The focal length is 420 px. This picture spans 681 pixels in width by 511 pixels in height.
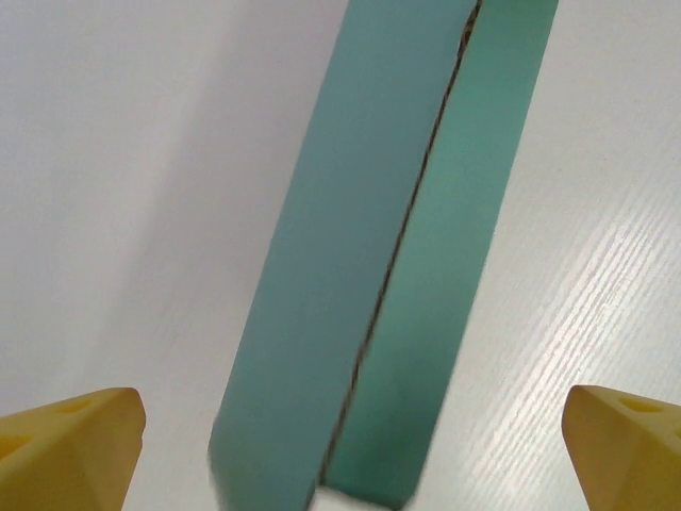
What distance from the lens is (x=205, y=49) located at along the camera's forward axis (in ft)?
0.655

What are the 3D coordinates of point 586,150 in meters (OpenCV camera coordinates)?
(0.115, -0.048, 0.191)

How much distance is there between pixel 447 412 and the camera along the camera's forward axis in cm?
19.2

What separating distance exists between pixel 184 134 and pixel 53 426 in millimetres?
156

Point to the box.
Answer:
(394, 266)

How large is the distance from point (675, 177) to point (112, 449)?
238 mm

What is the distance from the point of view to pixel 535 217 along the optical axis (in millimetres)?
192

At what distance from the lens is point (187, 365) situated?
198 millimetres

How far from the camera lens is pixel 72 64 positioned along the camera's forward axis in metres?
0.202

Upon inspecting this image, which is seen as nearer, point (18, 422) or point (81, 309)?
point (18, 422)

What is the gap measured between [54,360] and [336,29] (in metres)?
0.209

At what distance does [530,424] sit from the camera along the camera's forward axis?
0.622 ft

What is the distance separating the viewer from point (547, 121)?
7.57 inches

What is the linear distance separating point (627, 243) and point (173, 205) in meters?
0.212

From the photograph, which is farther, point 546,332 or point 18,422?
point 546,332

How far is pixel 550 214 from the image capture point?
0.191 meters

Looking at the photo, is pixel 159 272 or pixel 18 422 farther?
pixel 159 272

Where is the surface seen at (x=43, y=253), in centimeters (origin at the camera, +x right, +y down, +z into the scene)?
(-14.3, -0.1, 20.1)
